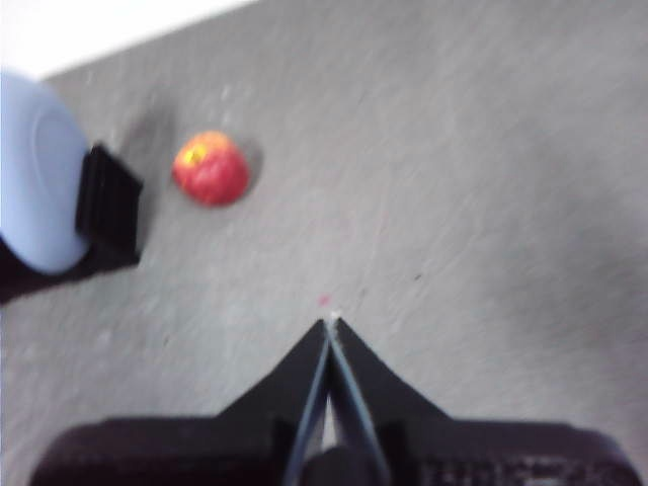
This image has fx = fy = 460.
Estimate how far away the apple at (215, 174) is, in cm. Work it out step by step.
True size ≈ 7.6 cm
Edge pixels: (185, 144), (238, 197)
Size in pixels = sqrt((238 - 185)^2 + (197 - 144)^2) = 75 px
Depth = focal length * true size / size in pixels = 460 * 7.6 / 75 = 46.6 cm
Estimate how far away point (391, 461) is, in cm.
6.4
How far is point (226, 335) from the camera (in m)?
0.435
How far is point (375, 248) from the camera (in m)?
0.440
